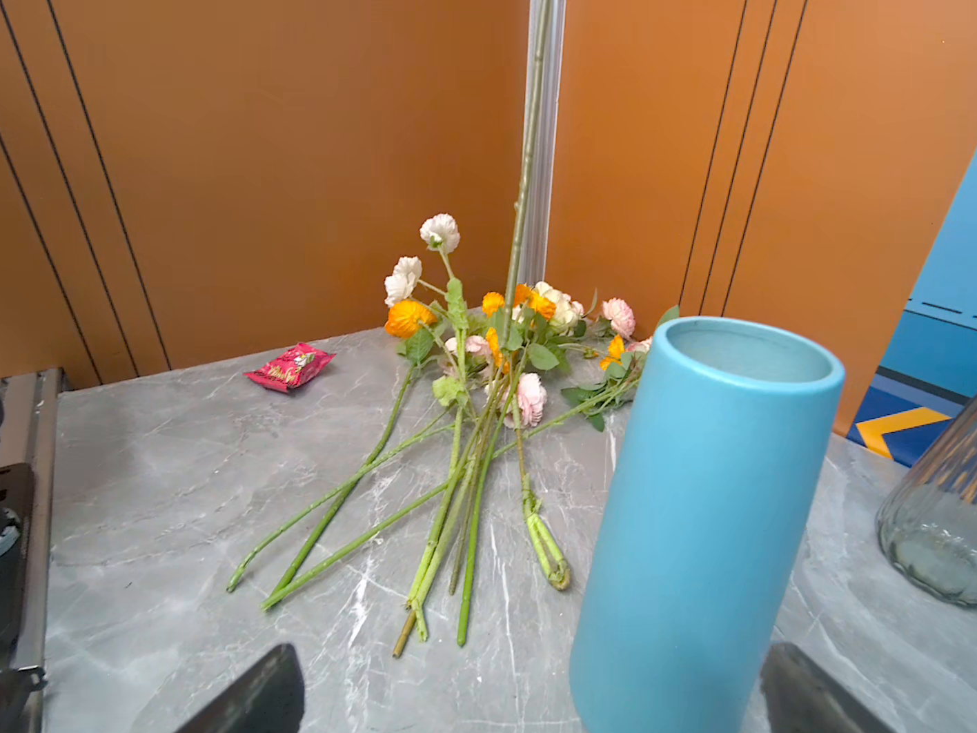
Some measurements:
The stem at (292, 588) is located 30 cm from the end effector's fingertips.
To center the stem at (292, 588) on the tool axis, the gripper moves 16 cm to the left and 17 cm down.
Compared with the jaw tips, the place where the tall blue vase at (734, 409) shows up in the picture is higher.
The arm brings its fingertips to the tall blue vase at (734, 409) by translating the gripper 7 cm to the right, 1 cm up and 8 cm forward.
